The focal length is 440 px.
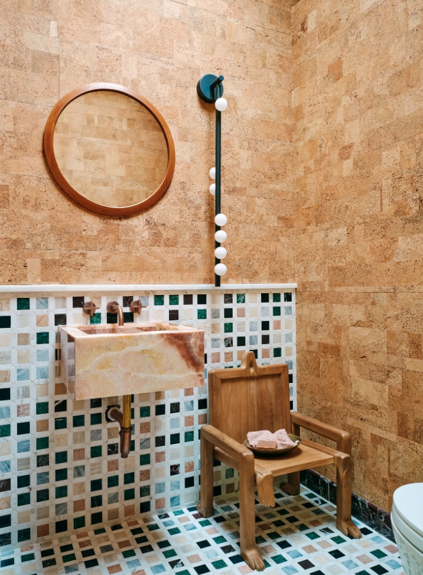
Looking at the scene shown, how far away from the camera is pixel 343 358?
2.01 m

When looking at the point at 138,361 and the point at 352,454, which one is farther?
the point at 352,454

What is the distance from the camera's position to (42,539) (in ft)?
5.83

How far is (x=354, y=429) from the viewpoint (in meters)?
1.94

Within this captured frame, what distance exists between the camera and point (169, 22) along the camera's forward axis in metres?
2.02

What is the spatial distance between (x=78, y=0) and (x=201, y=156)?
821 millimetres

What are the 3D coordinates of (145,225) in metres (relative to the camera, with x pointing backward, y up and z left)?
(-1.97, 0.28, 0.30)

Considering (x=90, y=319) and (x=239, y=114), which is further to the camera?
(x=239, y=114)

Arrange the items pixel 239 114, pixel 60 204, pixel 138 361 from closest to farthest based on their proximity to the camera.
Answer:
pixel 138 361, pixel 60 204, pixel 239 114

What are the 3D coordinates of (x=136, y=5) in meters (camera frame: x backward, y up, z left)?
(-1.94, 1.27, 0.34)

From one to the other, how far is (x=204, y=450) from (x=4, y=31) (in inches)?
75.9

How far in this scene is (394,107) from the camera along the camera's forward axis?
174cm

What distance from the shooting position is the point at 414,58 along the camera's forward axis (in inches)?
65.4

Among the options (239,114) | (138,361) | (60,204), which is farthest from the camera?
(239,114)

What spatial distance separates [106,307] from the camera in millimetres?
1885

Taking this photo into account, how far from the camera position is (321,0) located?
83.4 inches

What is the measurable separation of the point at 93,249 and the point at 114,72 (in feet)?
2.58

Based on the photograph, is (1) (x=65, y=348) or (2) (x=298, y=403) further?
(2) (x=298, y=403)

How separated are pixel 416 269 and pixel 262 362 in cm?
90

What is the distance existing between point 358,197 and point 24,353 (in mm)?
1556

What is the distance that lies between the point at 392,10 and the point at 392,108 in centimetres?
40

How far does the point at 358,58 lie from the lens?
1918 mm

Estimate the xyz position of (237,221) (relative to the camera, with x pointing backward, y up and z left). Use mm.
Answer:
(-2180, 329, -129)
